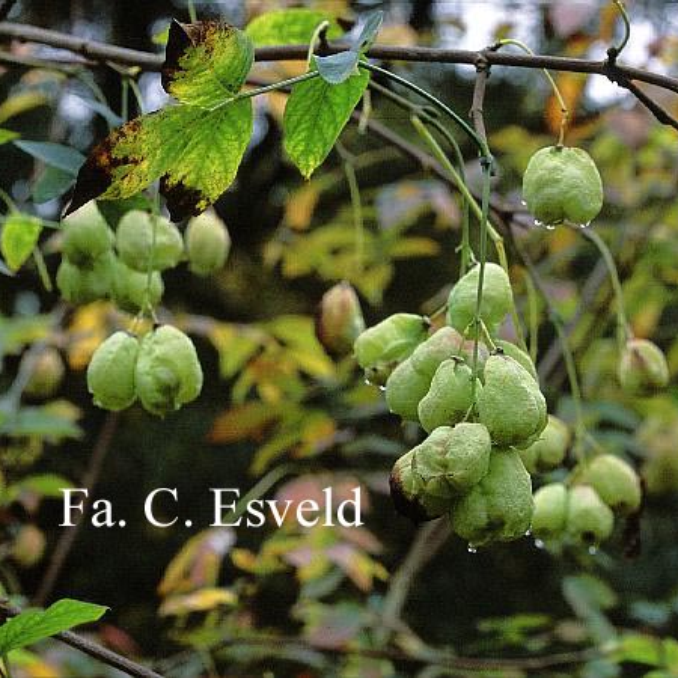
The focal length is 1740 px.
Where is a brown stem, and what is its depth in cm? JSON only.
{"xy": [424, 58], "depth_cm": 65.2}
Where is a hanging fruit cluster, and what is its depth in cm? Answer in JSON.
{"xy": [484, 424], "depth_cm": 59.6}
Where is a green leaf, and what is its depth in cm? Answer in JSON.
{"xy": [169, 157], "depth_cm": 59.4}
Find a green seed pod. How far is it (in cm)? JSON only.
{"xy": [496, 502], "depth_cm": 59.3}
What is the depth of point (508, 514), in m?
0.592
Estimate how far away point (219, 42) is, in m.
0.586
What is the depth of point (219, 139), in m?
0.597
